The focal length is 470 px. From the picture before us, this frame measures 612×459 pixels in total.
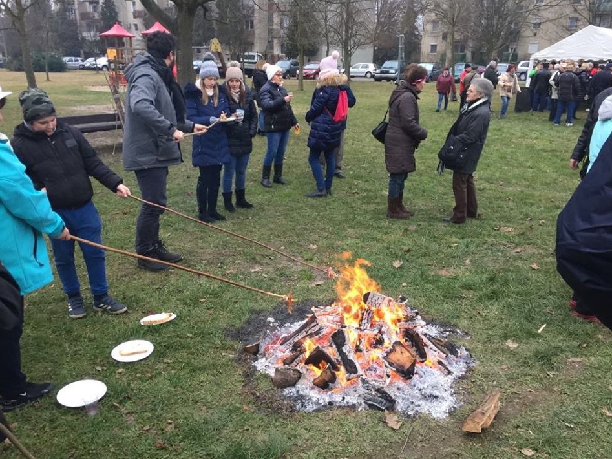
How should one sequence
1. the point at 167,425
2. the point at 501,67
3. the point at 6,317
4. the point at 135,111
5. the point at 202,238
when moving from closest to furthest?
the point at 6,317
the point at 167,425
the point at 135,111
the point at 202,238
the point at 501,67

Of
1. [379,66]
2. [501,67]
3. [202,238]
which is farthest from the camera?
[379,66]

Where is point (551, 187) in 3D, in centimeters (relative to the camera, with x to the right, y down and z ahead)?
(464, -79, 886)

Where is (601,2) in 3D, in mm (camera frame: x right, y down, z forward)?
(24532, -18871, 38894)

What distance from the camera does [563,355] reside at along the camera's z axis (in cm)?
394

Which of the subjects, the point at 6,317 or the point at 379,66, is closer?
the point at 6,317

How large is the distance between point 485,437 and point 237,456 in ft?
5.31

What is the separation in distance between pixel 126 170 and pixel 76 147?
3.58 feet

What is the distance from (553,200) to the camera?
809cm

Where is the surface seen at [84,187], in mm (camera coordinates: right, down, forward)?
(-1970, -371, 4182)

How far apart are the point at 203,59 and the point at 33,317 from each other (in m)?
5.18

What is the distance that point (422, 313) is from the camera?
4.61 meters

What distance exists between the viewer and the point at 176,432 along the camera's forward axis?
3.16 meters

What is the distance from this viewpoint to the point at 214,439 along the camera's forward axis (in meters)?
3.10

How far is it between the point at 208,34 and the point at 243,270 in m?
51.0

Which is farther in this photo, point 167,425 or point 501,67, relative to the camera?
point 501,67

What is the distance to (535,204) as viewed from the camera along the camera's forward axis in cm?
787

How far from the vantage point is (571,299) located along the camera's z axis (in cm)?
475

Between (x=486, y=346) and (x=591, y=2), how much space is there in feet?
145

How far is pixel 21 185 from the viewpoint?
3.13m

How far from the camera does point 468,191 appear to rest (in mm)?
7115

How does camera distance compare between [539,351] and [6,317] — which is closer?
[6,317]

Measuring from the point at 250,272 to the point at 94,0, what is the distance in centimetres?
8394
